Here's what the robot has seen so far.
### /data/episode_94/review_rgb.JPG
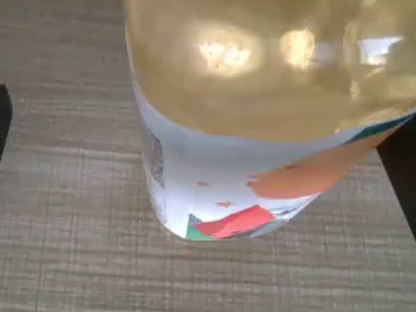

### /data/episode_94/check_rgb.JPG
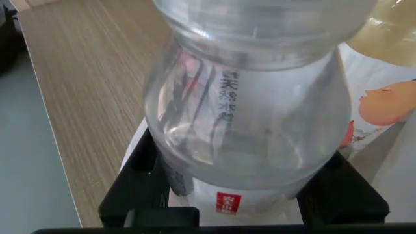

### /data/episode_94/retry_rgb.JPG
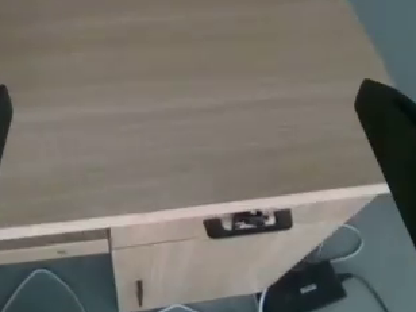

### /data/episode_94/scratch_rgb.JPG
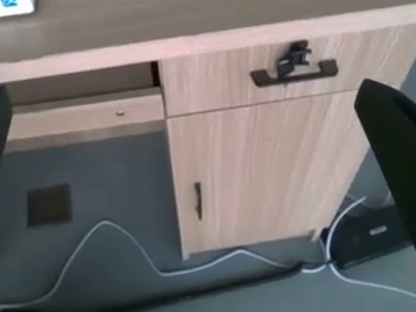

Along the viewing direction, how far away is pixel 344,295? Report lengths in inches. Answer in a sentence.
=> Measured from the camera, pixel 344,295 is 43.8 inches away.
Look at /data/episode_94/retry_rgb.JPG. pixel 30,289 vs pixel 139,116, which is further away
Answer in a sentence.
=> Comparing pixel 139,116 and pixel 30,289, the more distant object is pixel 30,289.
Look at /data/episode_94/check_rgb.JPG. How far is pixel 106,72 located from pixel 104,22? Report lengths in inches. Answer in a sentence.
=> Between pixel 106,72 and pixel 104,22, the distance is 5.0 inches.
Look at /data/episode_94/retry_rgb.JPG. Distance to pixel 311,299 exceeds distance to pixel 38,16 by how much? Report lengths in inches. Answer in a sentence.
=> Pixel 311,299 is farther from the camera than pixel 38,16 by 27.8 inches.
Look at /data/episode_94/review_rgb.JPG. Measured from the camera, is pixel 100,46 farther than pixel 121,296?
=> yes
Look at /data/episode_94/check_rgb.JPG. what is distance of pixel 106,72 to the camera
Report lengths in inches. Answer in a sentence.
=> Seen from the camera, pixel 106,72 lies at a depth of 11.4 inches.
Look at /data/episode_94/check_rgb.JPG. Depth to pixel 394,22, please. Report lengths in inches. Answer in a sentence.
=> The camera is separated from pixel 394,22 by 4.4 inches.
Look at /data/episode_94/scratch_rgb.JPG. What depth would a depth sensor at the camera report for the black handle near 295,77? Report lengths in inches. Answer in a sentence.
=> The camera is separated from the black handle near 295,77 by 22.1 inches.
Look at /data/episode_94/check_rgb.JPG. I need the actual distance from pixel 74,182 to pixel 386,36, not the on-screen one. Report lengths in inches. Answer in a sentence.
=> The segment joining pixel 74,182 and pixel 386,36 has a length of 10.5 inches.
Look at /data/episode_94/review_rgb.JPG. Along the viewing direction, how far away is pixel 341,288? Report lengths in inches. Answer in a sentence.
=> The camera is separated from pixel 341,288 by 8.0 inches.
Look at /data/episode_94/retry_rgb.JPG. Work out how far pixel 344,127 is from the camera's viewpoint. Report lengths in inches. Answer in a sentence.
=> The distance from the camera to pixel 344,127 is 20.9 inches.
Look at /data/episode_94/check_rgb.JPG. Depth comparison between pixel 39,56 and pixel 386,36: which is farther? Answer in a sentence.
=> Depth comparison of pixel 39,56 and pixel 386,36: the farther is pixel 39,56.
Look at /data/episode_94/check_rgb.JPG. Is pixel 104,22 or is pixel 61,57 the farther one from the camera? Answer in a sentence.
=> Depth comparison of pixel 104,22 and pixel 61,57: the farther is pixel 104,22.
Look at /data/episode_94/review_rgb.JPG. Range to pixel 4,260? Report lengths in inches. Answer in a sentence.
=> The camera's distance to pixel 4,260 comes out to 6.9 inches.
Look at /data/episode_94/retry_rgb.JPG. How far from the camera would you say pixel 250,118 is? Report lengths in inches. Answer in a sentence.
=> The distance between the lens and pixel 250,118 is 20.3 inches.
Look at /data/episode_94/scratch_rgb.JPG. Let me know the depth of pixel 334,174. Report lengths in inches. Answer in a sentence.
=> From where the picture was taken, pixel 334,174 is about 33.0 inches away.
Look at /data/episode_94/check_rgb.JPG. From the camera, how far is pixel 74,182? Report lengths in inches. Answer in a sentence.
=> The scene depth at pixel 74,182 is 8.0 inches.
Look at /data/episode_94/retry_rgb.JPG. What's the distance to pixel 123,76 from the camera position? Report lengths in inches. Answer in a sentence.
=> The distance between the lens and pixel 123,76 is 20.0 inches.
